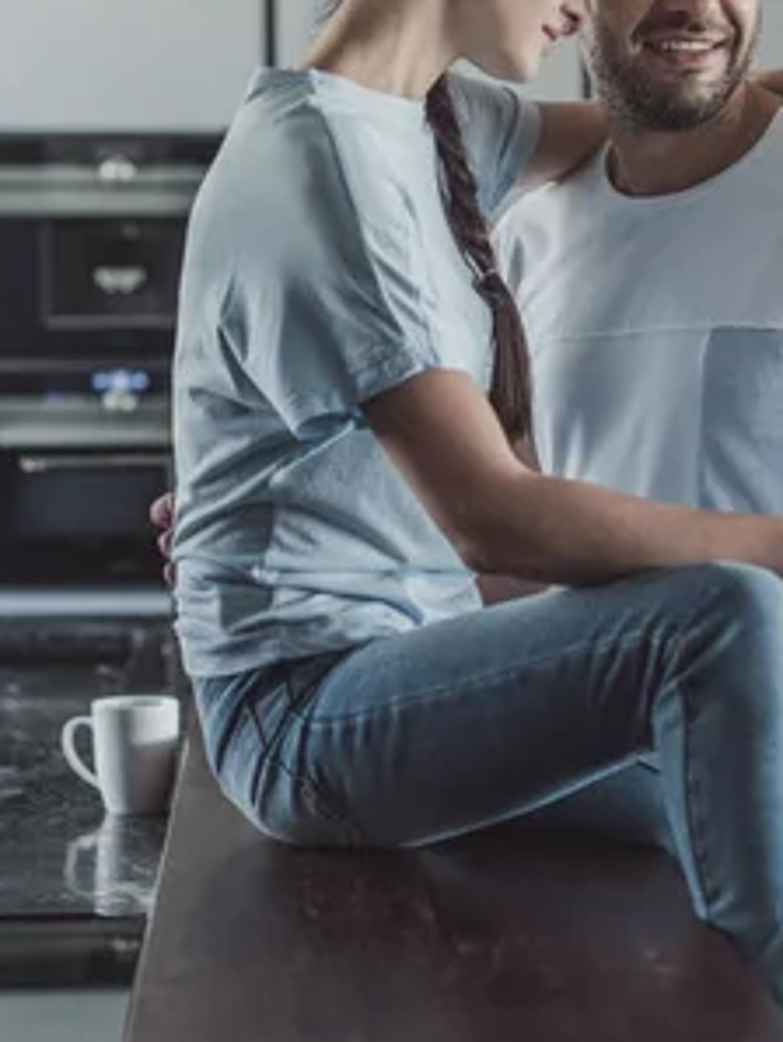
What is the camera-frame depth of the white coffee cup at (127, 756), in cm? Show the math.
Opposite edges: (119, 695), (119, 819)
Real size parallel to the image plane ≈ 10.9 cm
Size in the image = 819 - 695 = 124 px
Focal length ≈ 2790 px
Depth = focal length · real size / size in the image = 2790 · 10.9 / 124 = 245.2 cm
